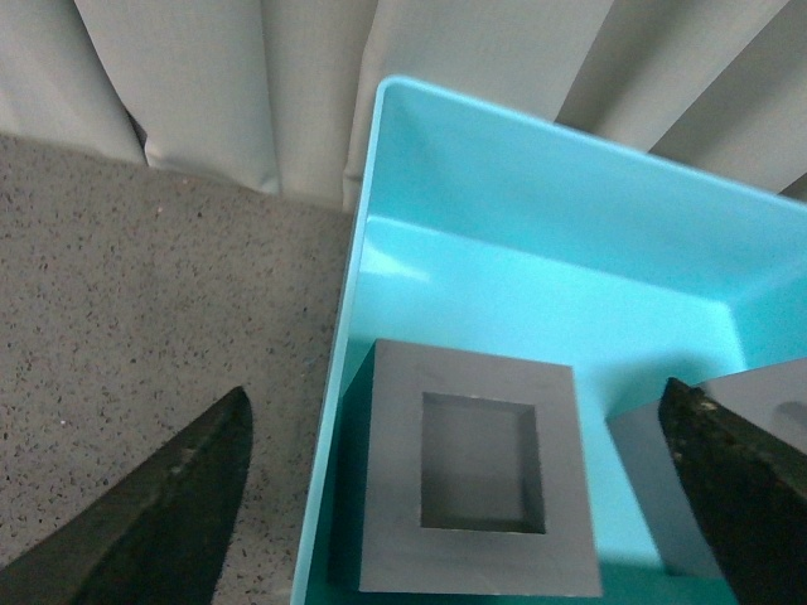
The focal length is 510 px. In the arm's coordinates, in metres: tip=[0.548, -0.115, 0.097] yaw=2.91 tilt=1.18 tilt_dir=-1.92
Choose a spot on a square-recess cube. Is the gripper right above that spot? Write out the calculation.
Square-recess cube: pixel (463, 494)
Spot straight below the gripper: (357, 513)
Gap right in the image ~ 0.042 m
Gap up in the image ~ 0.013 m
Image right, in the arm's axes = (cos(yaw), sin(yaw)) = (cos(2.91), sin(2.91)) = (-0.973, 0.230)
Image up, in the arm's axes = (-sin(yaw), cos(yaw)) = (-0.230, -0.973)
Move = gap right * image right + gap up * image up = 0.042 * (-0.973, 0.230) + 0.013 * (-0.230, -0.973) = (-0.044, -0.003) m
New position = tip + move = (0.548, -0.115) + (-0.044, -0.003) = (0.504, -0.118) m
Distance to move = sqrt((-0.044)**2 + (-0.003)**2) = 0.044 m
Lined up (within 0.02 m)? 0.044 >= 0.02, so no
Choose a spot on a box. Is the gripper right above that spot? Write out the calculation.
Box: pixel (520, 236)
Spot straight below the gripper: (357, 513)
Gap right in the image ~ 0.108 m
Gap up in the image ~ 0.199 m
Image right, in the arm's axes = (cos(yaw), sin(yaw)) = (cos(2.91), sin(2.91)) = (-0.973, 0.230)
Image up, in the arm's axes = (-sin(yaw), cos(yaw)) = (-0.230, -0.973)
Move = gap right * image right + gap up * image up = 0.108 * (-0.973, 0.230) + 0.199 * (-0.230, -0.973) = (-0.151, -0.169) m
New position = tip + move = (0.548, -0.115) + (-0.151, -0.169) = (0.397, -0.284) m
Distance to move = sqrt((-0.151)**2 + (-0.169)**2) = 0.227 m
Lined up (within 0.02 m)? 0.227 >= 0.02, so no
